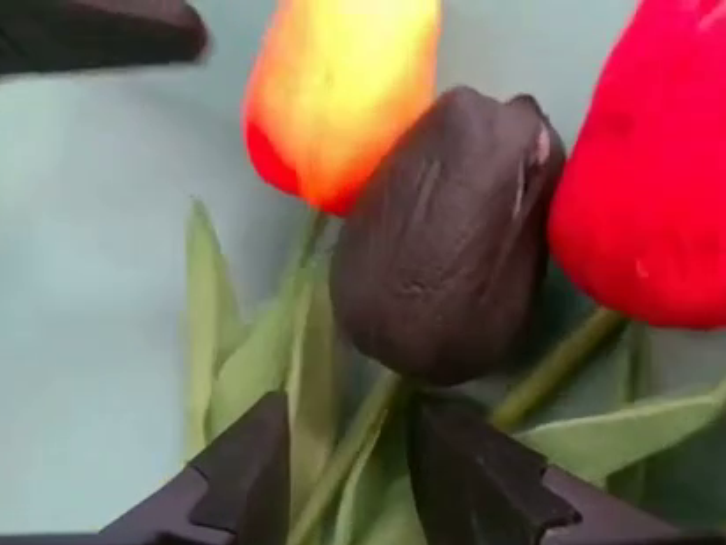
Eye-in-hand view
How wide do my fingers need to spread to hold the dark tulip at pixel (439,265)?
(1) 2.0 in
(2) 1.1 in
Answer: 2
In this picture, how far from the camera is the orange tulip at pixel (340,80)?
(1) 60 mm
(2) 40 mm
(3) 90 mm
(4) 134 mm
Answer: 3
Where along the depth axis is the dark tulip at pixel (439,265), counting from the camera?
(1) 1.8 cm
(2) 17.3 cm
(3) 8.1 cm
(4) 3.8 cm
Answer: 3
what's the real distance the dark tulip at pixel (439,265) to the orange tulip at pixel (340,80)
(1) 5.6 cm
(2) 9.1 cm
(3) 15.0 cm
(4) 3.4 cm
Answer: 4
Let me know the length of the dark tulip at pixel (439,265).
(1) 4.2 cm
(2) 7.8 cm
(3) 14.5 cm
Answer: 1
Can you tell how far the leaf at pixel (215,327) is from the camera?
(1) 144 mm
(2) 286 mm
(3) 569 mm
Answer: 1
